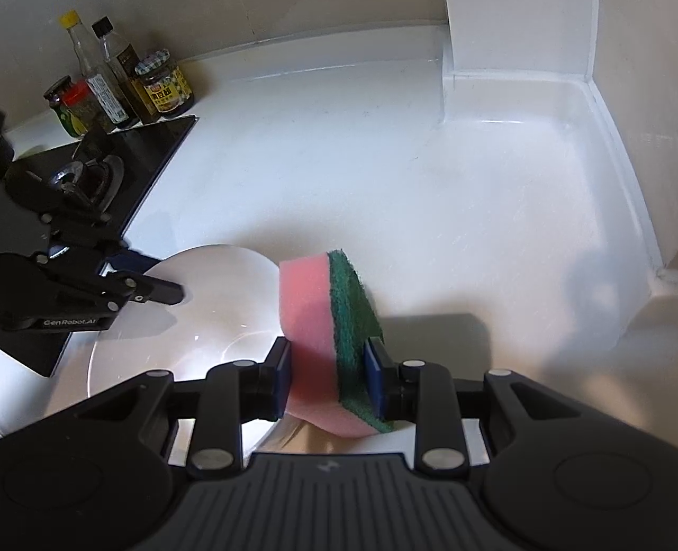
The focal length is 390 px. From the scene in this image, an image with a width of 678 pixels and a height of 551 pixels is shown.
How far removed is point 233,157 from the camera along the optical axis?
45.0 centimetres

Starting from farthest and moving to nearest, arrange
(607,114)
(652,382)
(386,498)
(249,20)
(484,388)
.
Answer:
(249,20), (607,114), (652,382), (484,388), (386,498)

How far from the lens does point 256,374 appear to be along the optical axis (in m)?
0.10

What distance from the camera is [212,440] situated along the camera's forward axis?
0.06 meters

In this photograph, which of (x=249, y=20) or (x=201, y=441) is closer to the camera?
(x=201, y=441)

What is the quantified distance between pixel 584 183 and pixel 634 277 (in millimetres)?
126

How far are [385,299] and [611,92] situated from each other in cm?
27.2

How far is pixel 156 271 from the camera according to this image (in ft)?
0.87

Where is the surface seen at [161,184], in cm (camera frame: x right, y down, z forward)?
(-22.6, -11.3, 46.2)

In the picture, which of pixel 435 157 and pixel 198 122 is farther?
pixel 198 122

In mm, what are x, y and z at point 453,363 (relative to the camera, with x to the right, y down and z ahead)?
(79, 61, 262)

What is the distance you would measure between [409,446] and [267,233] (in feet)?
0.76

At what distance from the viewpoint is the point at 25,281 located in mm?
162

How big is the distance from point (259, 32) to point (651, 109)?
0.51 meters

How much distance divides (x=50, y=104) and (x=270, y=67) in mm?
450

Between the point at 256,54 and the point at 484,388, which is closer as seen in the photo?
the point at 484,388

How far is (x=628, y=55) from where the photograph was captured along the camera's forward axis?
207 millimetres

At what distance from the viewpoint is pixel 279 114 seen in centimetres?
48.0

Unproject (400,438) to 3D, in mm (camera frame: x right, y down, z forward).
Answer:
(36, 96, 218)

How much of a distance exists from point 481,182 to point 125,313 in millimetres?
315

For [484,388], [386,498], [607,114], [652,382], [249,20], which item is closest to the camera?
[386,498]

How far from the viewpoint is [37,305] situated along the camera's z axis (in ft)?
0.53

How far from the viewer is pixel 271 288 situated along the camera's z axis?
0.790ft
